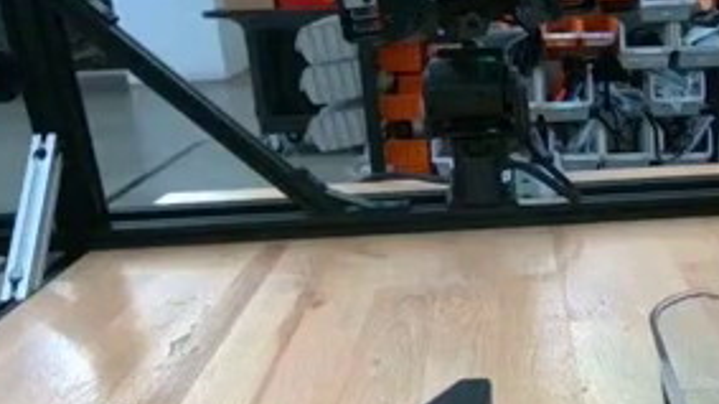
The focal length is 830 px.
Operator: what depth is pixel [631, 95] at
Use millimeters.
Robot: 2234 mm
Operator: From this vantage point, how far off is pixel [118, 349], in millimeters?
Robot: 584 mm
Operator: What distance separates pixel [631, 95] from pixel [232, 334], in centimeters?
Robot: 189.3 cm
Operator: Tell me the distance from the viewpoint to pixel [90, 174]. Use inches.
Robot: 30.9 in
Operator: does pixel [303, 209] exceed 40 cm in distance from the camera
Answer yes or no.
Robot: yes
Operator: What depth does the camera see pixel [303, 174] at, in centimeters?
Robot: 76.4 cm
